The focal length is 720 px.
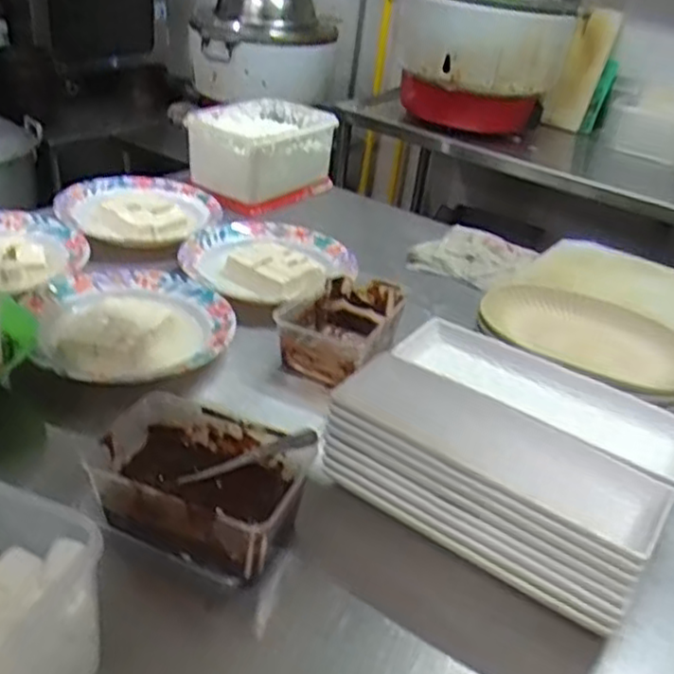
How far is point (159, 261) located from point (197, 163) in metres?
0.324

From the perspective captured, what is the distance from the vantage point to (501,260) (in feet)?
3.782

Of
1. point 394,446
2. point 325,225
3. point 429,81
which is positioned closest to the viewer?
point 394,446

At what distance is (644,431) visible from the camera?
2.180 ft

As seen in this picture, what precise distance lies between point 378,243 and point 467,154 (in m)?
0.700

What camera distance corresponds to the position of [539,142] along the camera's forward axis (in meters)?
2.246

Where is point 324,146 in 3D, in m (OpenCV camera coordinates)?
(-0.024, -0.365, 1.375)

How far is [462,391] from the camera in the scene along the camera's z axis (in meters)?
0.654

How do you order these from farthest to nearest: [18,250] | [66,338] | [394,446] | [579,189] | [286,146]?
[579,189] → [286,146] → [18,250] → [66,338] → [394,446]

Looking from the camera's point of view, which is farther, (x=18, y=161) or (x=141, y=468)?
(x=18, y=161)

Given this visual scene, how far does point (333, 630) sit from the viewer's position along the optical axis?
56.1 cm

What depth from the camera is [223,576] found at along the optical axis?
0.583 meters

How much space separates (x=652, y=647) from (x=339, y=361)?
407mm

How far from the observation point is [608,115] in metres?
2.206

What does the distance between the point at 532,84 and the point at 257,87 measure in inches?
34.81

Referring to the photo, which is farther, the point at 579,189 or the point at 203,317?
the point at 579,189

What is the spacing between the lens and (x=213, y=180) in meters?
1.308

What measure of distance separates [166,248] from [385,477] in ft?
1.850

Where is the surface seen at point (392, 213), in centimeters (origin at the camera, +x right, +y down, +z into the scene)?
(10.7, -23.9, 139.2)

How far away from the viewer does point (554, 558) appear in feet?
1.851

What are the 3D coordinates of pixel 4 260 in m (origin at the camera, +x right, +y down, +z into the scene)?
(-0.453, -0.104, 0.979)

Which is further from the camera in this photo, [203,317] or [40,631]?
[203,317]

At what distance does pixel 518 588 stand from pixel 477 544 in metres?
0.049
